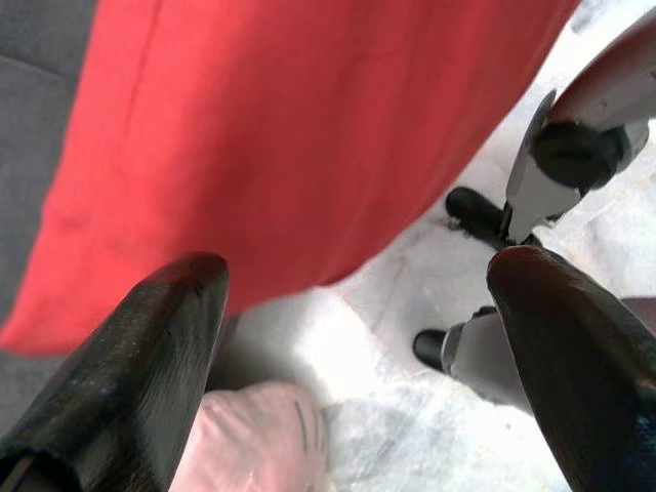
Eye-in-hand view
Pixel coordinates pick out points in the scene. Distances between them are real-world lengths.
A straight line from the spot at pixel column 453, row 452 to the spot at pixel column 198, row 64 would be 0.714 m long.
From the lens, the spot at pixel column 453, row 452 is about 0.658 m away.
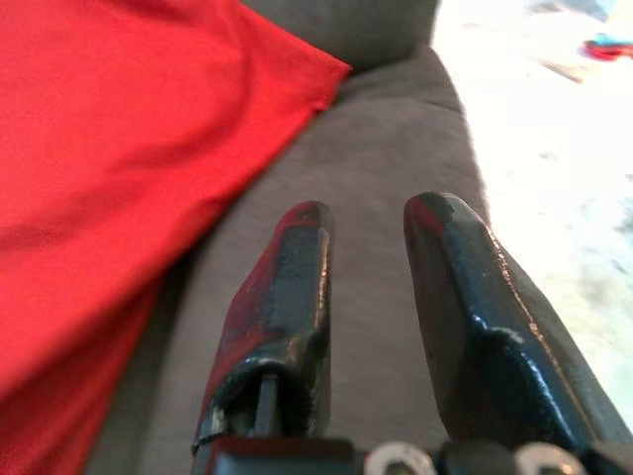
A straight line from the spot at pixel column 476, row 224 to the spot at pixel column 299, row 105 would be 0.341 m long.
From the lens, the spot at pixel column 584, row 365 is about 0.062 m away.
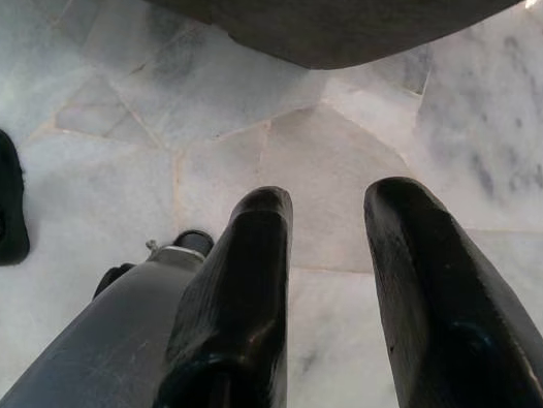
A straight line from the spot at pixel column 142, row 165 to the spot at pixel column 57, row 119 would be 0.132 m long.
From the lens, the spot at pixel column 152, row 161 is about 0.602 m away.
